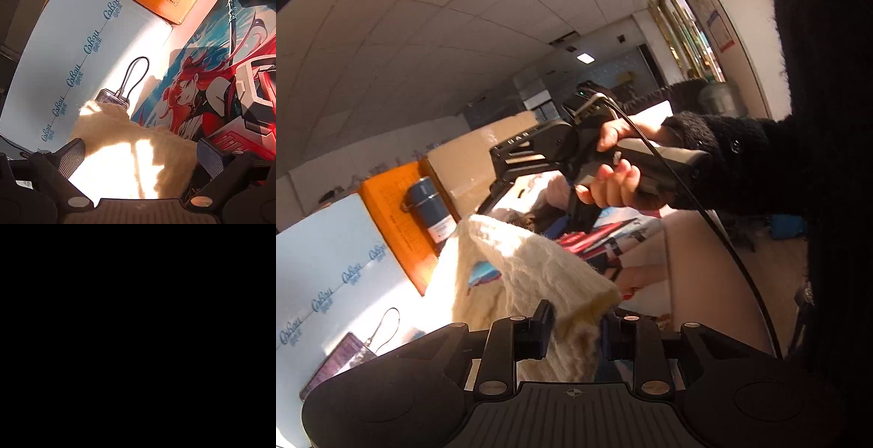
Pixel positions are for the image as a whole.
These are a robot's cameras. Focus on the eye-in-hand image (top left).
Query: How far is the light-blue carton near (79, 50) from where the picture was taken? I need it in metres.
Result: about 0.434 metres
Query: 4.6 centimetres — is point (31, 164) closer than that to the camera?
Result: no
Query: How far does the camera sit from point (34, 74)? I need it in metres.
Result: about 0.439 metres
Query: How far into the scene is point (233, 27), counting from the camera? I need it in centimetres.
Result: about 23.9 centimetres
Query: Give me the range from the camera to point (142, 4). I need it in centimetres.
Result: about 41.8 centimetres
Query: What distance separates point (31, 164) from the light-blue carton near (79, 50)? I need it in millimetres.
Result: about 393 millimetres
